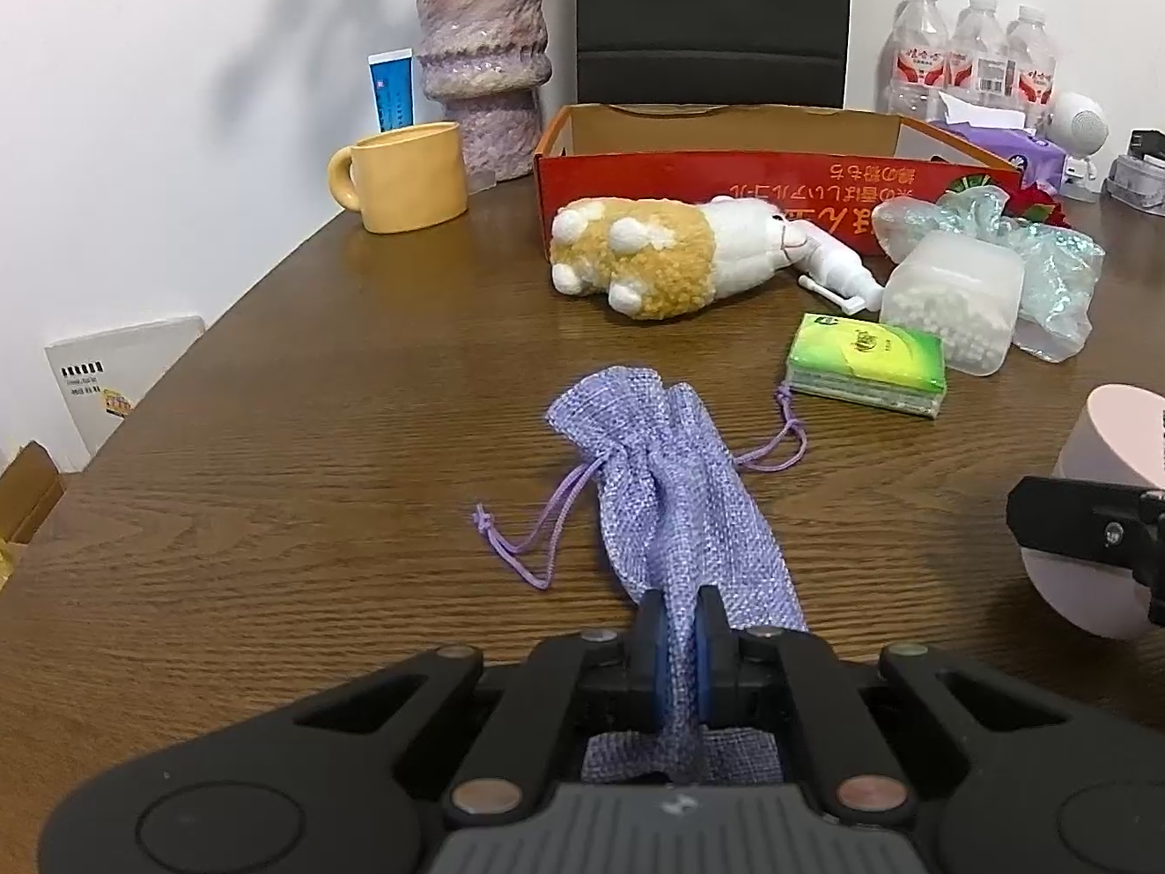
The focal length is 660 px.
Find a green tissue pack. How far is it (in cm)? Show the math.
Location: (866, 363)
Endpoints: (789, 348), (945, 379)
Span in pixels = √((945 − 789)² + (379 − 348)²) = 159 px
Actual span ≈ 6.7 cm
Depth = focal length × actual span / span in pixels = 660 × 6.7 / 159 = 27.8 cm
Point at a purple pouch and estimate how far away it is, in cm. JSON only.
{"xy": [680, 502], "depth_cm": 17.2}
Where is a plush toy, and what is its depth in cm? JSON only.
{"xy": [680, 255], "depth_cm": 30.4}
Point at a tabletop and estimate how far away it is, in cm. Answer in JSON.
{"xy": [292, 467], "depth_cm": 23.6}
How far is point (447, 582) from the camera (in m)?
0.191
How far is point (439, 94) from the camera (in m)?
0.532
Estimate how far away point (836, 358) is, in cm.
26.4
